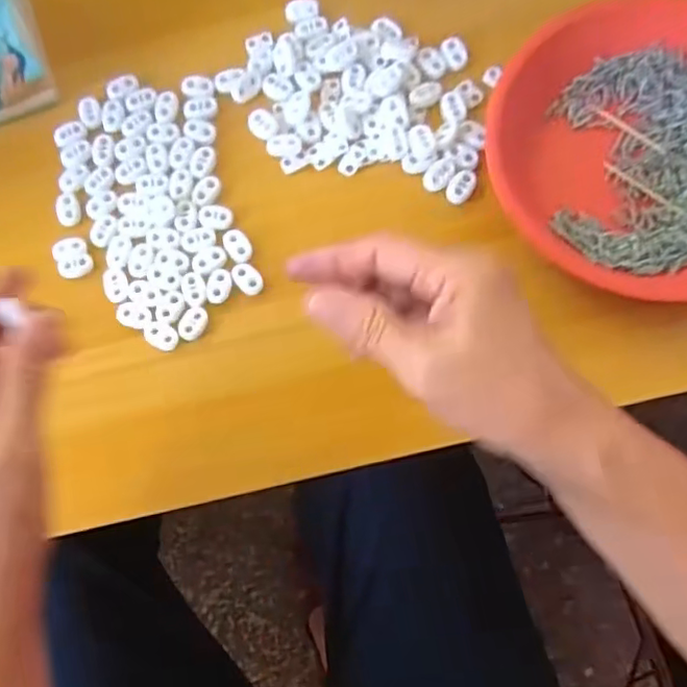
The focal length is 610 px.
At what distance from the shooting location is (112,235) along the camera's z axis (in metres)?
0.399

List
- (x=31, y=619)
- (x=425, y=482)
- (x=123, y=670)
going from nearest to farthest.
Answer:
(x=31, y=619) → (x=123, y=670) → (x=425, y=482)

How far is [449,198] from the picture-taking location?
1.440 ft

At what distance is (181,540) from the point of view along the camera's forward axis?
0.837 m

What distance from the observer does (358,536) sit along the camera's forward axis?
481 mm

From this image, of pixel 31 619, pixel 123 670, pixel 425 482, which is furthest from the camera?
pixel 425 482

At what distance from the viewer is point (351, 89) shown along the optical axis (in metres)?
0.454

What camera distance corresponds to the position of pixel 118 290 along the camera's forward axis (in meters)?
0.388

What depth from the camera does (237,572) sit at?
2.707 feet

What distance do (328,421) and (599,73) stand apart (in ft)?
0.921

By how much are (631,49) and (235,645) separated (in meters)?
0.757

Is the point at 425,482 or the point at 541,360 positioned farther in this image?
the point at 425,482

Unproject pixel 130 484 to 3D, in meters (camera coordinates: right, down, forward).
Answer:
(-0.138, 0.091, 0.366)

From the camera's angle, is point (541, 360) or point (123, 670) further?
point (123, 670)

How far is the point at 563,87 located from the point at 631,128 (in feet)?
0.163

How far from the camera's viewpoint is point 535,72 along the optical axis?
449 mm

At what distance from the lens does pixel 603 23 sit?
47.0 cm

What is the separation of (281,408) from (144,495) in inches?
4.45

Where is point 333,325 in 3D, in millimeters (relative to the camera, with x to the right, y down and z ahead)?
(-9, -5, 294)

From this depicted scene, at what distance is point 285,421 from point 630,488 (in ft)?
0.710

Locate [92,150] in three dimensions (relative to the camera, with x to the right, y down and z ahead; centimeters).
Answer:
(-17.4, -12.7, 41.7)

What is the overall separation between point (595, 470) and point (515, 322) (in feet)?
0.229
